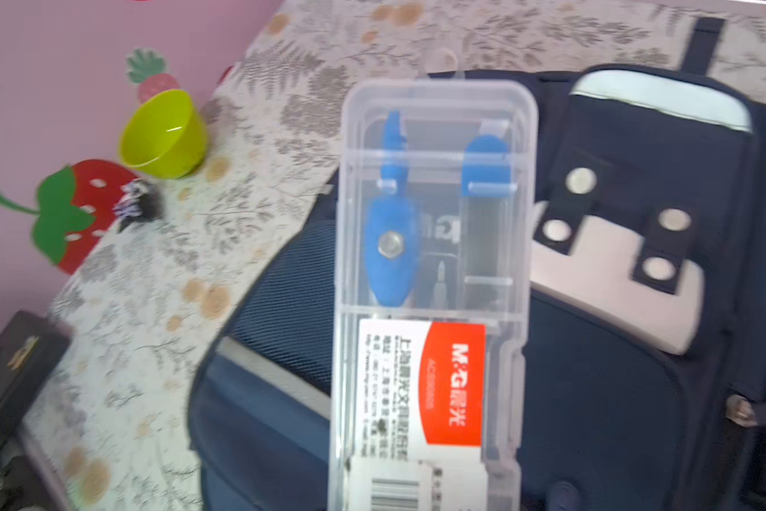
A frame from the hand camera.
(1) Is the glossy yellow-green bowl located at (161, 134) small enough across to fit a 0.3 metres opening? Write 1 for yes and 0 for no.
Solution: 1
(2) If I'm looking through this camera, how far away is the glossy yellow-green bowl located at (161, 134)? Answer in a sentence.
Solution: Relative to the camera, the glossy yellow-green bowl located at (161, 134) sits at a depth of 509 millimetres.
